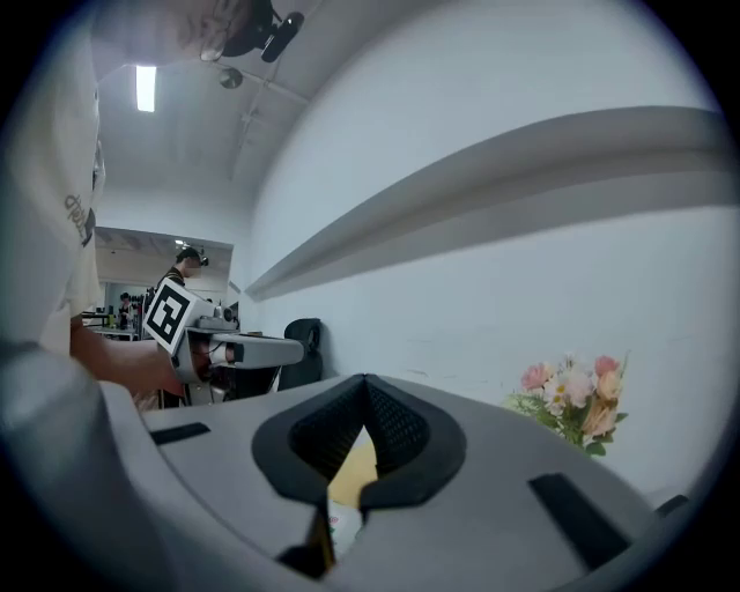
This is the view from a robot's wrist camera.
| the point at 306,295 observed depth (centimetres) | 103 |
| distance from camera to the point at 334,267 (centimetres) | 84 |
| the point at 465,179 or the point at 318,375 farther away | point at 318,375 |
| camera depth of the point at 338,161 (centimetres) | 61 |
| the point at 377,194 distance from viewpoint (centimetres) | 44 |
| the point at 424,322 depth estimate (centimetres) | 50 |
